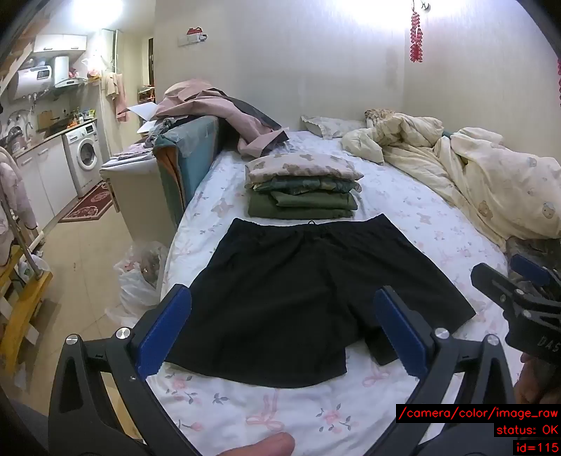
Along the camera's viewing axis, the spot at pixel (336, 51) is 48.0 inches out.
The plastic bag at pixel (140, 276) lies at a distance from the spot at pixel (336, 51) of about 74.7 inches.
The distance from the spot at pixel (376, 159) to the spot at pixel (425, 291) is 31.2 inches.
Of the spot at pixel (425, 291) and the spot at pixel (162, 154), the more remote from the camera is the spot at pixel (162, 154).
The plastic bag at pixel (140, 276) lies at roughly 28.0 inches from the camera.
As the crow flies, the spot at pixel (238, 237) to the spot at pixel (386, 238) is 13.7 inches.
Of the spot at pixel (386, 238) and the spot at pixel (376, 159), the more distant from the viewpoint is the spot at pixel (376, 159).
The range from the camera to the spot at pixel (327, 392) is 8.6 inches.
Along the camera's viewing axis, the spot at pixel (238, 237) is 18.2 inches out.
